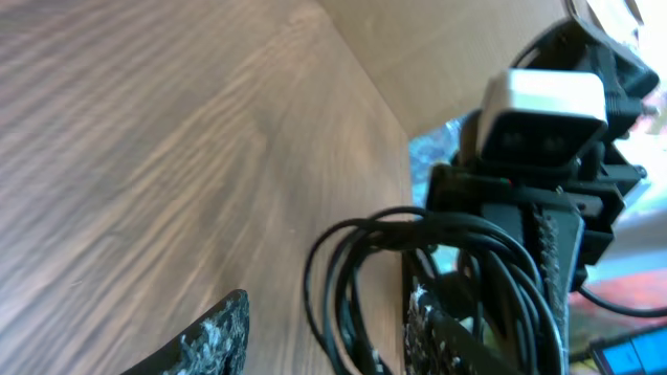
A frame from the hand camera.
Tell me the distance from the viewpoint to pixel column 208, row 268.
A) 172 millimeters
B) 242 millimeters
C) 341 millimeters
B
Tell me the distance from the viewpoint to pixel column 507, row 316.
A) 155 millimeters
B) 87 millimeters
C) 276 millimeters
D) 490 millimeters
A
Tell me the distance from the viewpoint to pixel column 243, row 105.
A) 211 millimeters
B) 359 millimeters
B
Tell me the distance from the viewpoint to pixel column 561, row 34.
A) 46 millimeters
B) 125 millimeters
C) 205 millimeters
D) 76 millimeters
C
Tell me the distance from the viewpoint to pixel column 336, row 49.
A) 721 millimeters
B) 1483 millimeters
A
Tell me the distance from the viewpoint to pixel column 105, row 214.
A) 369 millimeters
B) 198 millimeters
B
